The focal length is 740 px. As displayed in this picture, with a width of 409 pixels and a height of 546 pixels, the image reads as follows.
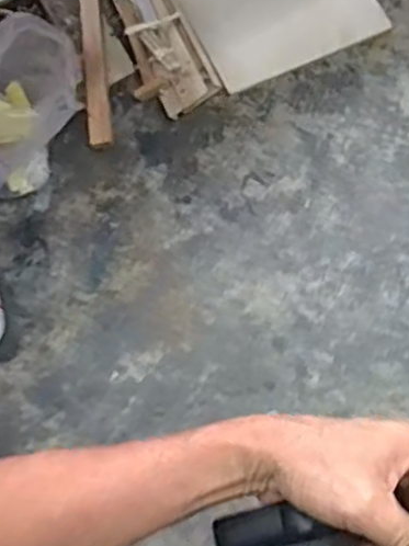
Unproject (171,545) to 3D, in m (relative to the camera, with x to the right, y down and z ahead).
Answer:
(-0.058, 0.465, 1.323)

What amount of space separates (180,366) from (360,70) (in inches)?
29.53

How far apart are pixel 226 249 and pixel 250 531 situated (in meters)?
1.034

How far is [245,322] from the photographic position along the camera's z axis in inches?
56.02

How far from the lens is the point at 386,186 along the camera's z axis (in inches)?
60.20

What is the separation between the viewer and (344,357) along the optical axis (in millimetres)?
1422

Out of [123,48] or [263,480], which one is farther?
[123,48]

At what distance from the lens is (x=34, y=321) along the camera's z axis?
4.598ft

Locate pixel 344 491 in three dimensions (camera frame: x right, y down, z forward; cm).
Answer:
(7.1, 11.0, 39.1)

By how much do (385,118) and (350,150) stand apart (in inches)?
4.53

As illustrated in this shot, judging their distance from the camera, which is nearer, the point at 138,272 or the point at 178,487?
the point at 178,487

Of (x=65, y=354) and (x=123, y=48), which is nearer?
(x=65, y=354)

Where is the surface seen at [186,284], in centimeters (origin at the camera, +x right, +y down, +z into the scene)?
(-3.4, 2.0, 143.2)

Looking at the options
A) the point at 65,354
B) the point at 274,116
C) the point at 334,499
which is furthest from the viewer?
the point at 274,116

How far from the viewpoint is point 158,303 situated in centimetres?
142.1

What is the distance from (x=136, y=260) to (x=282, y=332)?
0.312 metres

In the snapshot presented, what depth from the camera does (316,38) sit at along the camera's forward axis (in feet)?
5.223

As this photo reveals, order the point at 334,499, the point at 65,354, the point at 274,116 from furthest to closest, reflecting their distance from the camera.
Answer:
1. the point at 274,116
2. the point at 65,354
3. the point at 334,499

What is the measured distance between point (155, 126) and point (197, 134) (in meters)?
0.091

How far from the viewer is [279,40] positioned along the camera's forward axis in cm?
157.7

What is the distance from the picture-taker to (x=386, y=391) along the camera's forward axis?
55.53 inches

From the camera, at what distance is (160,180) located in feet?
4.921

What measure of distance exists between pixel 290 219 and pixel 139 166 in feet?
1.064
